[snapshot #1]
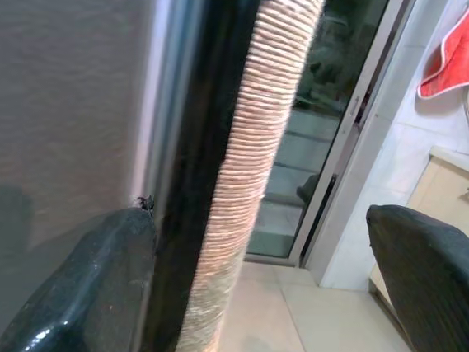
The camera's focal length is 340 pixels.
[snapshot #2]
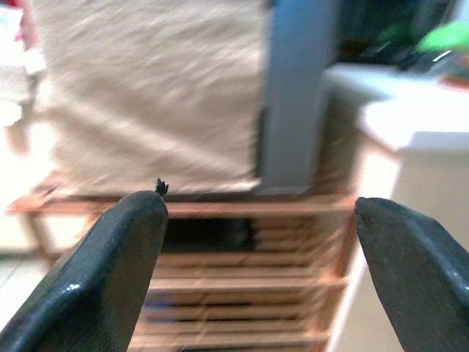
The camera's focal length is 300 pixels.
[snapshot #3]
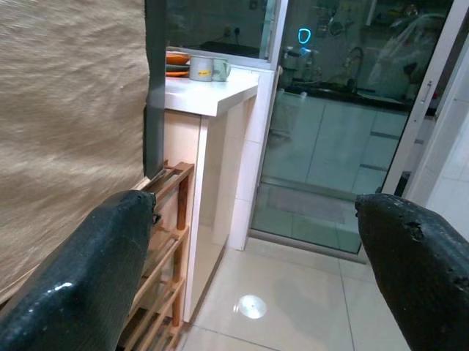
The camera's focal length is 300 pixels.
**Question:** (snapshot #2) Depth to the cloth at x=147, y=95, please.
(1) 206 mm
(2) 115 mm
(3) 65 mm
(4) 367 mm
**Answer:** 4

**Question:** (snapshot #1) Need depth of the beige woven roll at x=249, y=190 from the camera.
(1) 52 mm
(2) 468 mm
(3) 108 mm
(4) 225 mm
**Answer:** 3

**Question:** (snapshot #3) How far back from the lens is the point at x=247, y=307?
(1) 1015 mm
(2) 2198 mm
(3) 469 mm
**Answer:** 1

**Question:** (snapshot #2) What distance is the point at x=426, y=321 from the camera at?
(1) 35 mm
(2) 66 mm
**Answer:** 2

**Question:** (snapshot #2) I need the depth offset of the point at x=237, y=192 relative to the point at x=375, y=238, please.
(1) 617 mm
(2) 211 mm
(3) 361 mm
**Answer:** 3

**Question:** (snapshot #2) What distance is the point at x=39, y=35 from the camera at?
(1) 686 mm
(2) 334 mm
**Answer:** 2

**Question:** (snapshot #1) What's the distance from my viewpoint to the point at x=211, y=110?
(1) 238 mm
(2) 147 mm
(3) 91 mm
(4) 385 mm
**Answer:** 3

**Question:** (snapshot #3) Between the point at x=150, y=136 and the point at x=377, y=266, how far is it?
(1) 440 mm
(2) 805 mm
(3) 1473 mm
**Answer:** 1

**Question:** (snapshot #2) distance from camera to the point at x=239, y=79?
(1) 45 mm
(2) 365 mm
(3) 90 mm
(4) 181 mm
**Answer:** 2

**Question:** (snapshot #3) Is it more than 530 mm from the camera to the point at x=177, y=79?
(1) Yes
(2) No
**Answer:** 1

